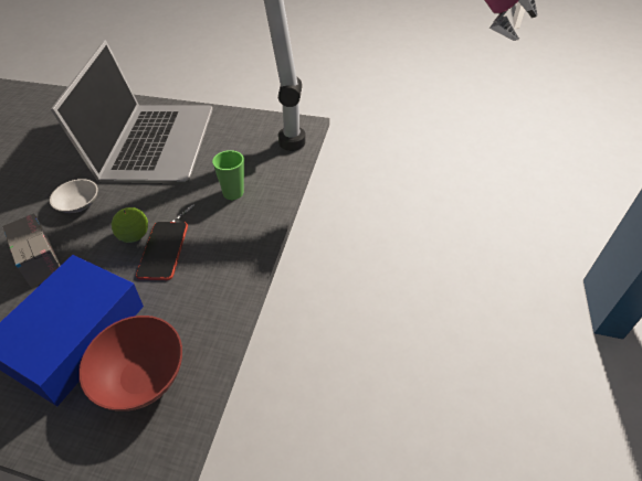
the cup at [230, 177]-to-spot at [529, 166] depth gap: 1.32 meters
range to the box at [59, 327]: 0.78 meters
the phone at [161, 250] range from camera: 0.98 meters
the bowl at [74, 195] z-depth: 1.10 meters
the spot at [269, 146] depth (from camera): 1.24 meters
